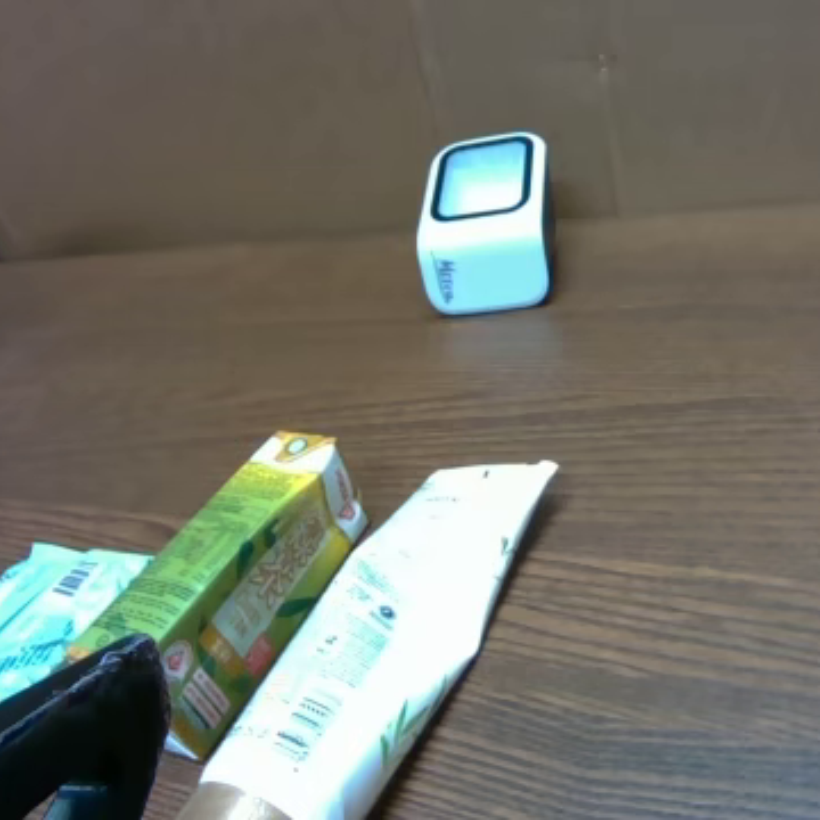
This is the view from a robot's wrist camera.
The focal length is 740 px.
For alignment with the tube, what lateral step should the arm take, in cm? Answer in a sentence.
The sideways correction needed to align the end effector with the tube is 5.2 cm left.
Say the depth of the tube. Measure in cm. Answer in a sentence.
Seen from the camera, the tube lies at a depth of 27.2 cm.
